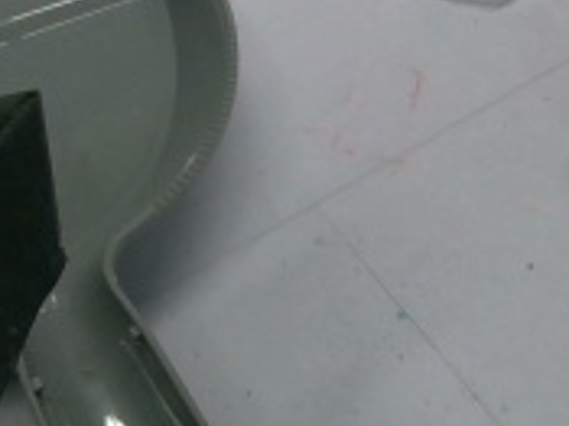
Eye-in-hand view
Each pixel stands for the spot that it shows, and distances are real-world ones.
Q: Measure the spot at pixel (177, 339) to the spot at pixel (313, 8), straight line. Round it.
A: 14 centimeters
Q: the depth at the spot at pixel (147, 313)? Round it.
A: 19 centimeters
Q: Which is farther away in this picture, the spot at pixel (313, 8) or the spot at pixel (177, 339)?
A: the spot at pixel (313, 8)
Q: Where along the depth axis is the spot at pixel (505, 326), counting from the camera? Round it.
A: 20 centimeters
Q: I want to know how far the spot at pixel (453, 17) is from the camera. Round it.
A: 27 centimeters
